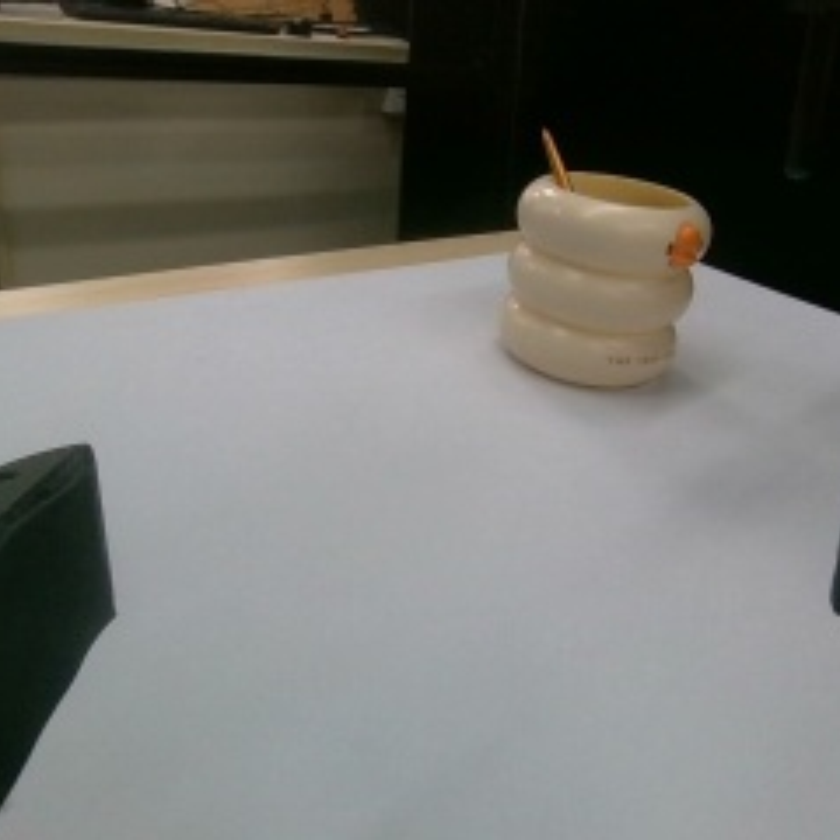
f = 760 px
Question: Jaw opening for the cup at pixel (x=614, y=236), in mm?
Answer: My estimate is 97 mm.

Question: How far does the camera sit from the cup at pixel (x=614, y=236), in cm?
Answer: About 36.9 cm from the camera.

